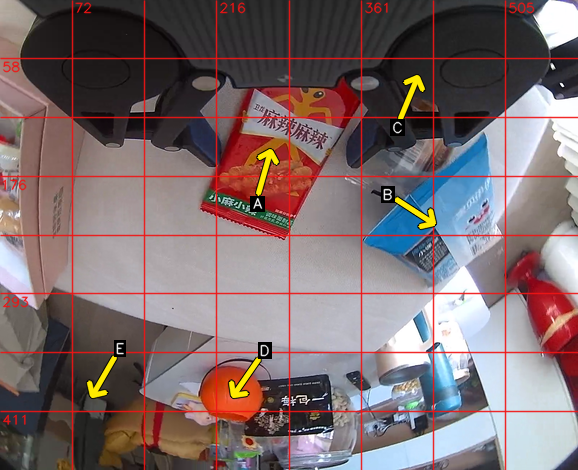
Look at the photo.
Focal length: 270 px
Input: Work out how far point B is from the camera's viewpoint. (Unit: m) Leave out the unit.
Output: 0.149
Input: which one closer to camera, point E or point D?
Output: point D
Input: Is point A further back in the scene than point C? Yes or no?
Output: Yes.
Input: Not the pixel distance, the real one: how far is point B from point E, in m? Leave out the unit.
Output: 4.204
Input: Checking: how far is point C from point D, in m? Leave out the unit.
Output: 0.632
